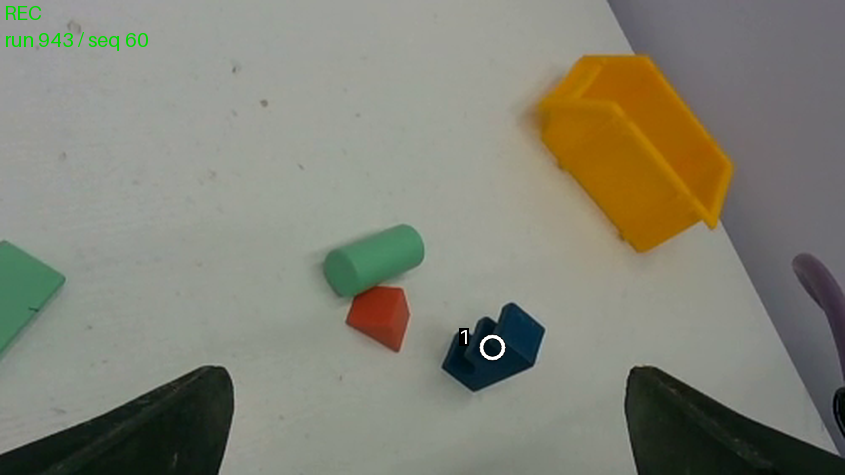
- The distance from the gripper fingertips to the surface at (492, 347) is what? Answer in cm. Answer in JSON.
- {"answer_cm": 25.7}
